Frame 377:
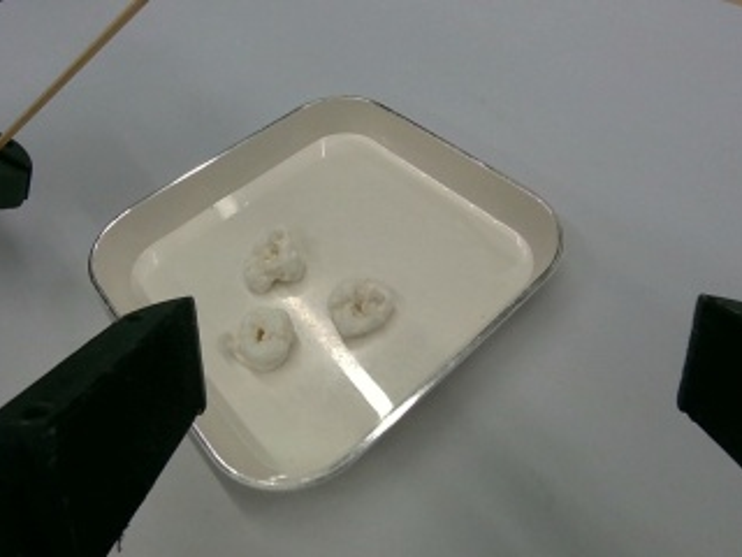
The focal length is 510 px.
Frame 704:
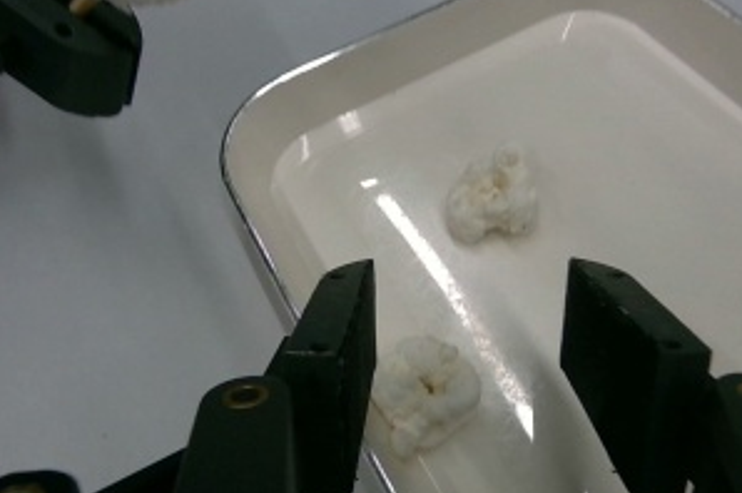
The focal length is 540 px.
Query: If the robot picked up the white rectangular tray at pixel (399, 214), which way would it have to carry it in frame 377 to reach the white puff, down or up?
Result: down
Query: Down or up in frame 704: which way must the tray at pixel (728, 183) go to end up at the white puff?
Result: down
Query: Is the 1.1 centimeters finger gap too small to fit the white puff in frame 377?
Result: yep
